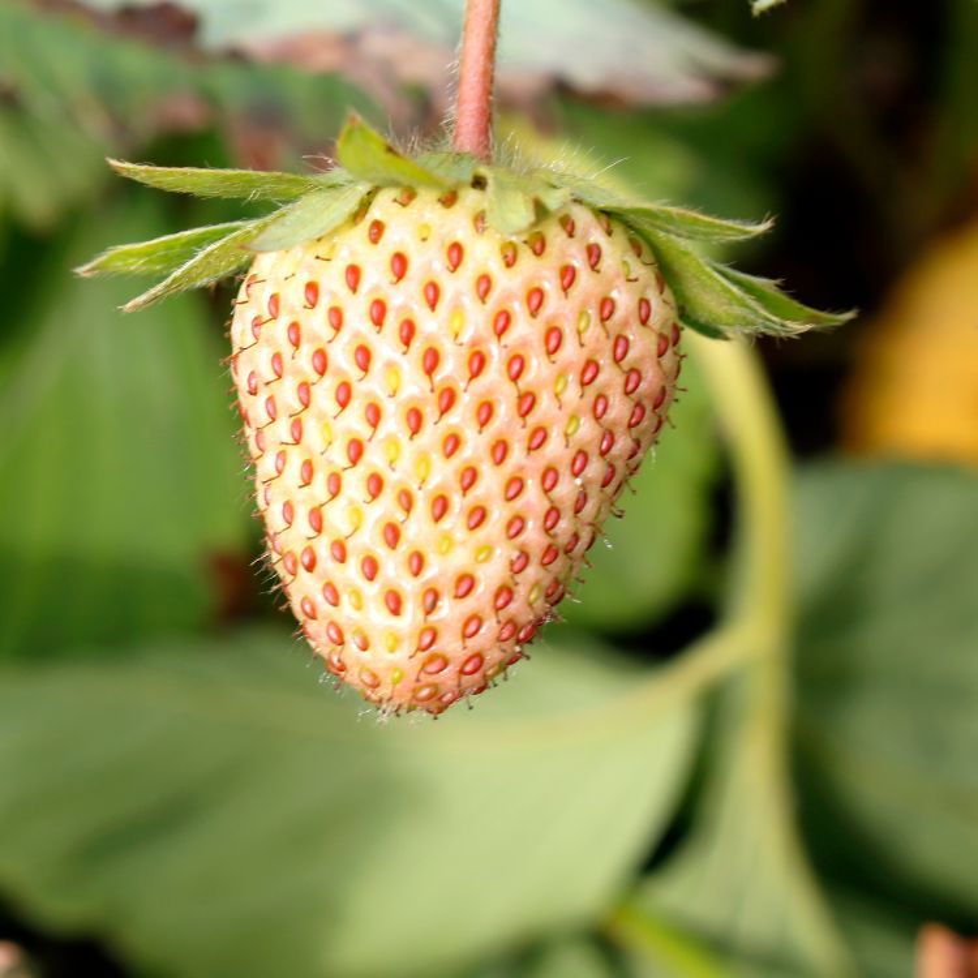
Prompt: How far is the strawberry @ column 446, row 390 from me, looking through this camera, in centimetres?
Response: 13.7 centimetres

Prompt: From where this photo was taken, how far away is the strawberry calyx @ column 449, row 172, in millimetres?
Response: 135 millimetres

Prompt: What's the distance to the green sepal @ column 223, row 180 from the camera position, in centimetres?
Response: 13.5 centimetres

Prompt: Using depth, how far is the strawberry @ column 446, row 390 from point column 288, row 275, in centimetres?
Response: 1.3 centimetres

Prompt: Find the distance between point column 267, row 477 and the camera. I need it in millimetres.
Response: 142 millimetres

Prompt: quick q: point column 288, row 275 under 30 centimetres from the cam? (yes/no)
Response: Yes

